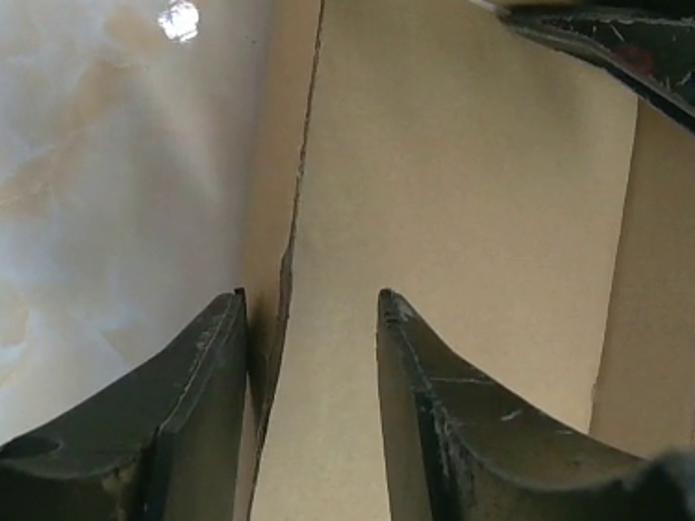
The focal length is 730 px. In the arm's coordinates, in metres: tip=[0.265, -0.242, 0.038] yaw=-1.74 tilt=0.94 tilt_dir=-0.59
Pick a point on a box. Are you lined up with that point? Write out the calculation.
Box: at (451, 164)
Going straight down, the gripper lands at: (262, 290)
Offset right in the image: about 0.054 m
Offset up in the image: about 0.029 m
Image right, in the arm's axes = (cos(yaw), sin(yaw)) = (cos(-1.74), sin(-1.74)) = (-0.168, -0.986)
Image up, in the arm's axes = (-sin(yaw), cos(yaw)) = (0.986, -0.168)
Move = offset right * image right + offset up * image up = 0.054 * (-0.168, -0.986) + 0.029 * (0.986, -0.168) = (0.020, -0.058) m
Target = tip + move = (0.265, -0.242) + (0.020, -0.058) = (0.285, -0.300) m
Distance to move = sqrt(0.020^2 + (-0.058)^2) = 0.061 m
Lined up (within 0.02 m)? 0.061 >= 0.02, so no
